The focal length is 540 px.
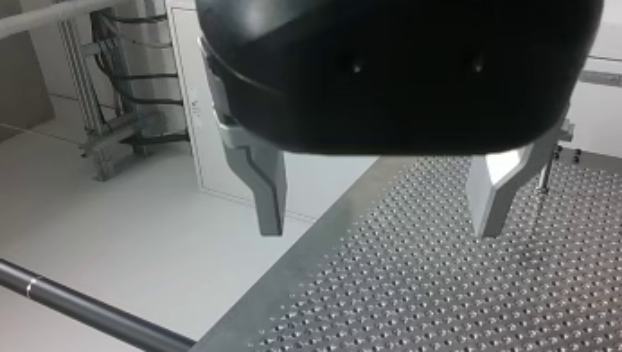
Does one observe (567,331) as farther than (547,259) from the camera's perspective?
No

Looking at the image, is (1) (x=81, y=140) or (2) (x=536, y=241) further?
(1) (x=81, y=140)

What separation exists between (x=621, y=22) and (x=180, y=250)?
1452mm

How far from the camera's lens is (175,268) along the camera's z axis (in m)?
1.79

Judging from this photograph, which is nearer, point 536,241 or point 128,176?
point 536,241

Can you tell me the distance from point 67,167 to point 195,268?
0.99m

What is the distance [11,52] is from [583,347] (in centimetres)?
277.3

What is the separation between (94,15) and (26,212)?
78.7 cm

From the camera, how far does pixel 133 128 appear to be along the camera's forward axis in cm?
238.3

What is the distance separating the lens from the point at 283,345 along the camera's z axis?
0.53 m

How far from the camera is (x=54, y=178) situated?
7.715 feet

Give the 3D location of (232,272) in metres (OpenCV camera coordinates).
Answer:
(-0.251, 0.310, 1.761)

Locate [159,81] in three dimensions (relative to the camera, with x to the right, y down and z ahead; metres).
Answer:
(-0.630, -0.392, 2.335)

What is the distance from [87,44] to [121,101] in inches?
13.06

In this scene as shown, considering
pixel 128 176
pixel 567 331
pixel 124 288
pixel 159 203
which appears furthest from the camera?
pixel 128 176

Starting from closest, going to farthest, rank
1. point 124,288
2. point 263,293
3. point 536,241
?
point 263,293, point 536,241, point 124,288

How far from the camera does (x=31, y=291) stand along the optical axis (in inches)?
26.46

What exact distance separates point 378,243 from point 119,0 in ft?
5.53

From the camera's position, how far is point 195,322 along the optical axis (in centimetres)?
156.5

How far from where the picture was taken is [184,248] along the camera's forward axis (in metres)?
1.88

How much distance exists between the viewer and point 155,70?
2315 millimetres

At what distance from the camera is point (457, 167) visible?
841mm

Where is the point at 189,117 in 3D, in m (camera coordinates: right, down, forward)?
(-0.429, -0.206, 1.973)
